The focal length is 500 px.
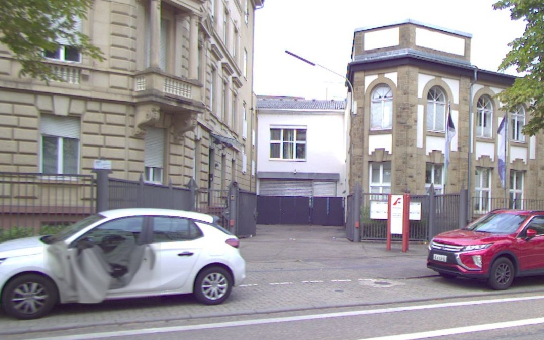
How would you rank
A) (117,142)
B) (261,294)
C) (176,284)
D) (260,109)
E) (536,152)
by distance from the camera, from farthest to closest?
(260,109) → (536,152) → (117,142) → (261,294) → (176,284)

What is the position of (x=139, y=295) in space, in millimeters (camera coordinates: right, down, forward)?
(-2136, 1973, 8267)

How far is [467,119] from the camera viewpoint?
23.6 metres

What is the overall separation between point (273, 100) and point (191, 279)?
3592 cm

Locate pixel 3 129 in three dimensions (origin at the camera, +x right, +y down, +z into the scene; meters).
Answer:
(-8.05, -1.13, 16.25)

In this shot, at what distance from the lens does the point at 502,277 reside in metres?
9.89

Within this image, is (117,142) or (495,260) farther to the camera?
(117,142)

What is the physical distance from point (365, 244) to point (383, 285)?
6.57 metres

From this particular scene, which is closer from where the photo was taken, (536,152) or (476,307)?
(476,307)

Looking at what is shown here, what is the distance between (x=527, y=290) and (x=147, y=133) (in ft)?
45.1

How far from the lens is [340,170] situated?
39.5 m

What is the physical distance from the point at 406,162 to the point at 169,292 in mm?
15758

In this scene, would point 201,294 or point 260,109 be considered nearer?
point 201,294

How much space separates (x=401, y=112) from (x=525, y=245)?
12.7m

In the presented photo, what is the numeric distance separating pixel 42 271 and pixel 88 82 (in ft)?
37.3

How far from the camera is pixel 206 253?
7958 millimetres

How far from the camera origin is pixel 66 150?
1754 cm

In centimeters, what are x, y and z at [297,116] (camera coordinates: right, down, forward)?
(212, -410, 4013)

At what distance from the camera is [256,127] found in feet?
133

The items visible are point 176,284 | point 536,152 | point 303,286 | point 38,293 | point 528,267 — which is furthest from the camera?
point 536,152

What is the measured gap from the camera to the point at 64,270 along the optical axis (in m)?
7.23

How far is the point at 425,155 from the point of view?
74.4ft

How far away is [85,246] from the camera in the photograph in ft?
24.1
